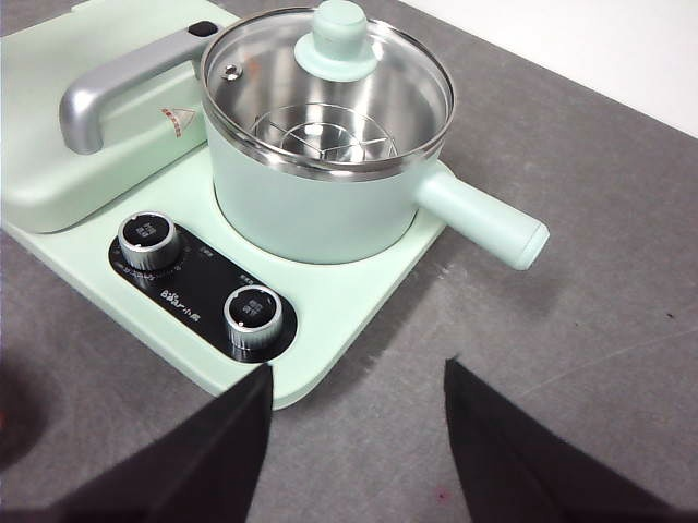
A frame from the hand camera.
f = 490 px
jaw tip to the lid near [311, 125] distance - 27.3 centimetres
